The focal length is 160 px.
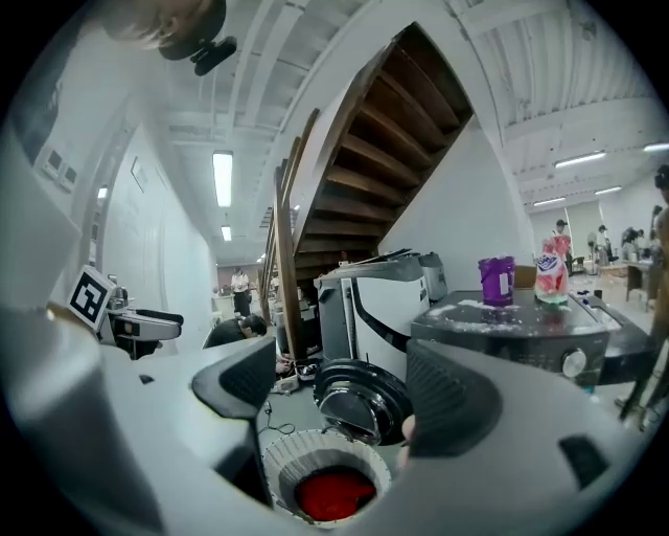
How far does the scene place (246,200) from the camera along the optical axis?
2643mm

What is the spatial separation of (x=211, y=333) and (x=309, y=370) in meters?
1.035

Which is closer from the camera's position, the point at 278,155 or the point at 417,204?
the point at 278,155

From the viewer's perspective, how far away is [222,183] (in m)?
1.516

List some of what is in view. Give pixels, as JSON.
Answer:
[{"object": "basket", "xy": [289, 461]}]

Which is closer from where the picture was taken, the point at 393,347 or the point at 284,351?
the point at 393,347

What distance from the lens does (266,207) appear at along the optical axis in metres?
2.834

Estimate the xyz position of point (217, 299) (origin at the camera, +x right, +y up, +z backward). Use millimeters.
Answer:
(-3261, -948, -3546)

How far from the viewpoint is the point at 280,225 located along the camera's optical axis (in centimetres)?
160.6

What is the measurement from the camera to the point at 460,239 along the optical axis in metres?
1.379

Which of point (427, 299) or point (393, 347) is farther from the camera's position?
point (427, 299)

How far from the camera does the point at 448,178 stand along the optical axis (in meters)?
1.364

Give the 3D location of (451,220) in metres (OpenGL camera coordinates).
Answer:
(1.171, 0.465, -1.429)

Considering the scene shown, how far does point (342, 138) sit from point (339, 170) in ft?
0.965

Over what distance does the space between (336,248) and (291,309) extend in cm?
89.0

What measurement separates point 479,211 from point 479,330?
4.889 ft

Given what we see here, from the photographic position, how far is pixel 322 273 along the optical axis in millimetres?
2225

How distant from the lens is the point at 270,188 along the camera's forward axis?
2231mm
